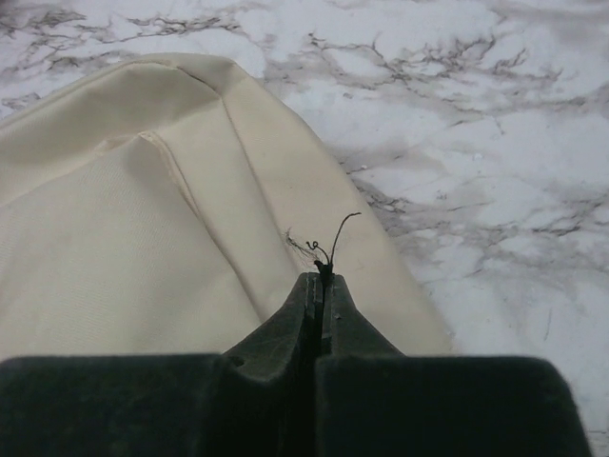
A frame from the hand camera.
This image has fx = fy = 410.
Input: How much is the distance from the spot at [209, 42] to the spot at [252, 196]?
a: 12 centimeters b: 7 centimeters c: 20 centimeters
Output: c
Input: How far is the spot at [282, 79] from where the picture was taken?
a: 33 centimeters b: 23 centimeters
Output: a
Input: From the camera, how far is the spot at [252, 196]?
a: 22 centimeters b: 6 centimeters c: 41 centimeters d: 12 centimeters
Output: a
